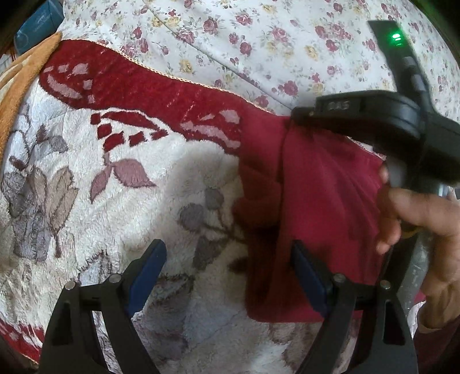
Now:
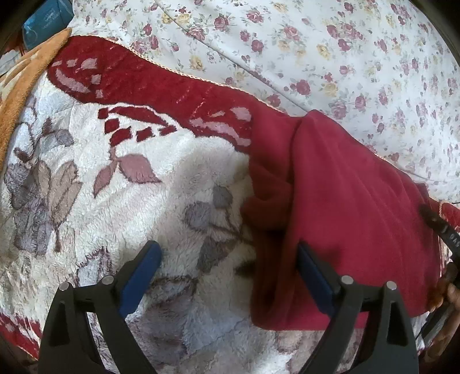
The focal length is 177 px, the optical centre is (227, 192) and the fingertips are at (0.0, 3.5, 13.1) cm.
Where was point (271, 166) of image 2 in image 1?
[261, 167]
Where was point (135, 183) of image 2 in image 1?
[130, 188]
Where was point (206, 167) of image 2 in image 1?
[198, 170]
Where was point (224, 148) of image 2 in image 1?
[214, 151]
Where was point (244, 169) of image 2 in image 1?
[234, 171]
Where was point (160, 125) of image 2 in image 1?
[151, 129]
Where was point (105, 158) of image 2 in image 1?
[99, 163]
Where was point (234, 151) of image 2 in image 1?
[224, 154]
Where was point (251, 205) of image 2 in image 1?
[242, 205]
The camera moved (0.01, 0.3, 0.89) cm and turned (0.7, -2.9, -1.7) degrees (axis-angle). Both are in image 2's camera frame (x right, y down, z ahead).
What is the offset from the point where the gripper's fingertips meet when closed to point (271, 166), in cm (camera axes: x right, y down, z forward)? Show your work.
Match in image 1: (261, 167)
Lens distortion: small
Corrected for the turn = (261, 167) rotated by (-0.7, 2.9, 1.7) degrees = (271, 170)
Disparity in y = 170 - 166 = 4 px, too small to triangulate
Depth by eye ~ 15.3 cm
Right of the camera = (x - centre x) * depth / focal length = (271 - 227) * 15.3 / 177 = 3.8 cm
Down from the camera = (y - centre y) * depth / focal length = (166 - 192) * 15.3 / 177 = -2.2 cm
From the fingertips = (right, down, depth) - fingertips = (3.8, -2.2, 15.3) - (0.0, 3.5, 13.1) = (3.8, -5.7, 2.2) cm
Between the fingers? no
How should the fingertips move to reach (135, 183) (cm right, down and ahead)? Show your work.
Match in image 1: (130, 188)
Lens distortion: too large to triangulate
Depth by eye ~ 15.0 cm
Right of the camera ~ -8.6 cm
Down from the camera ~ -0.9 cm
From the fingertips = (right, down, depth) - fingertips = (-8.6, -0.9, 15.0) - (0.0, 3.5, 13.1) = (-8.6, -4.4, 1.9) cm
Between the fingers? no
